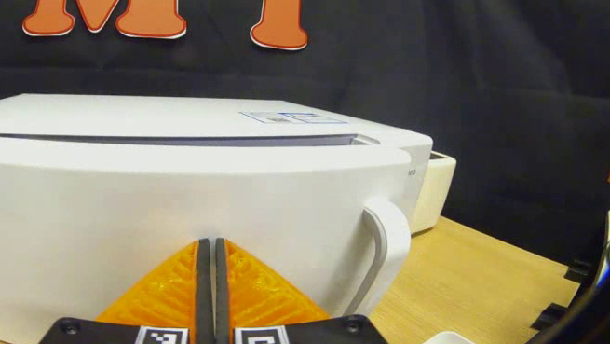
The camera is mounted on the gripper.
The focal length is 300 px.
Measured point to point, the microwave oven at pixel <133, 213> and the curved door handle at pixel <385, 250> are 12.1cm apart.
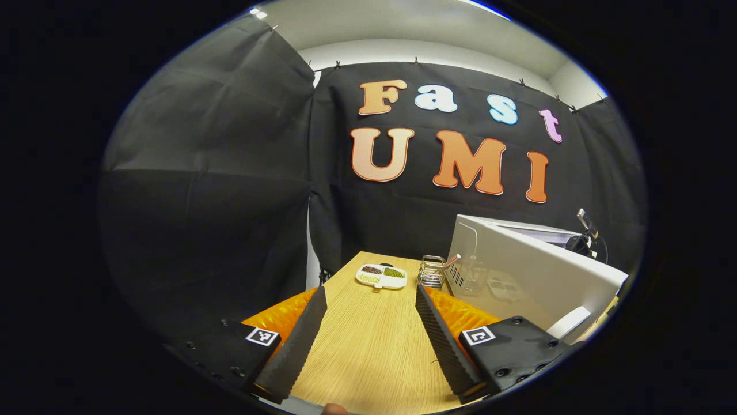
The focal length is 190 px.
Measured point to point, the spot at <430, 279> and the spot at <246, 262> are 67.7cm apart.
